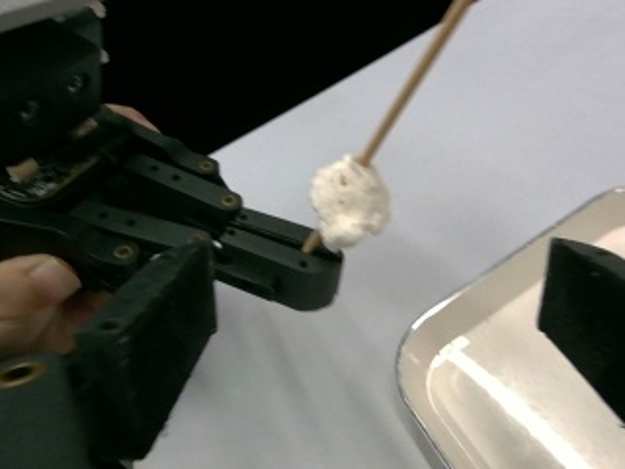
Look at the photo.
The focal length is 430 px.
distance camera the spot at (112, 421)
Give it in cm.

Approximately 6.7 cm

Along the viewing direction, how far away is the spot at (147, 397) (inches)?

Approximately 2.7 in

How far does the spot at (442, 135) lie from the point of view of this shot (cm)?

Approximately 31.1 cm

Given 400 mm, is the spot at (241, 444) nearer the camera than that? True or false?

True

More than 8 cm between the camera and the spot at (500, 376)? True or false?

True

